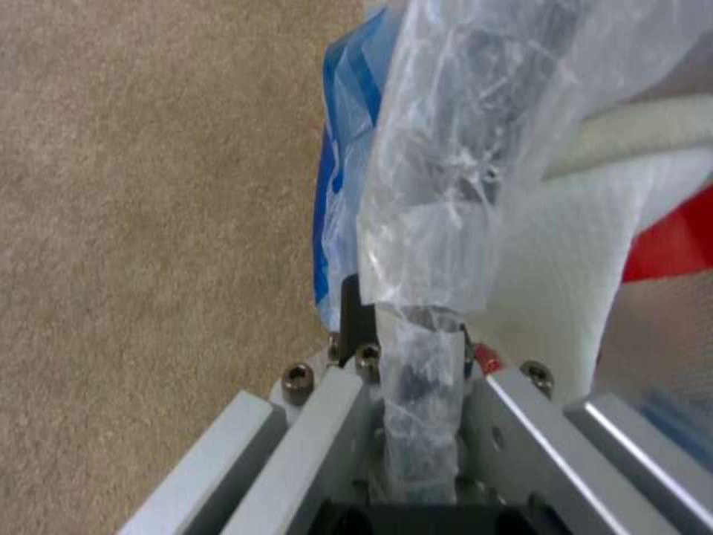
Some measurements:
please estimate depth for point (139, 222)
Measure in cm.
32.6 cm
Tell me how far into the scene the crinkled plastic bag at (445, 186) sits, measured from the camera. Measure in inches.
3.8 in
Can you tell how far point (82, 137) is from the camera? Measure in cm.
32.8 cm
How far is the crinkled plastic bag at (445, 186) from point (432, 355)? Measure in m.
0.033 m
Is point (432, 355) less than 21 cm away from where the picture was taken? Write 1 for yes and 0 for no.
1
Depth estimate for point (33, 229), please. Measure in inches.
12.0 in
